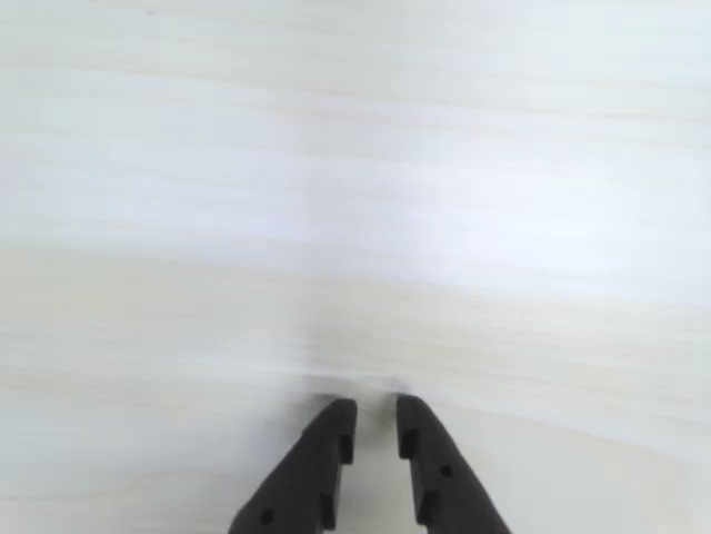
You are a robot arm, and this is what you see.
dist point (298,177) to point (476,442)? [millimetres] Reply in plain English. 101 millimetres or so.
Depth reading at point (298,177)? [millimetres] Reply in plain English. Looks like 120 millimetres.
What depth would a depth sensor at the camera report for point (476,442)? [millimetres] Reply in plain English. Somewhere near 123 millimetres.
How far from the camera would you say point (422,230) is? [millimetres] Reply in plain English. It's about 120 millimetres away.
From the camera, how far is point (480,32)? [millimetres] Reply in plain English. Somewhere near 117 millimetres.
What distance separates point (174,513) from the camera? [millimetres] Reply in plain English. Maybe 128 millimetres.
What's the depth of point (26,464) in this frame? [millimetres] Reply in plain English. Depth: 130 millimetres.
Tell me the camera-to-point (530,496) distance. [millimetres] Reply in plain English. Looks like 123 millimetres.
